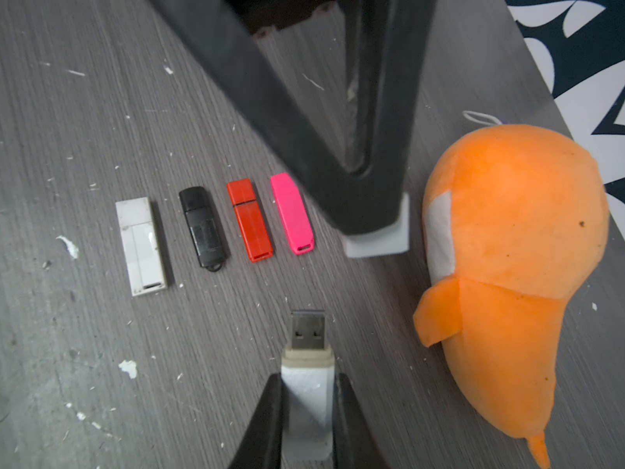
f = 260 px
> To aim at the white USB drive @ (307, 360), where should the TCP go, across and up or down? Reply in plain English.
About 0.2 cm to the left and 1.2 cm up.
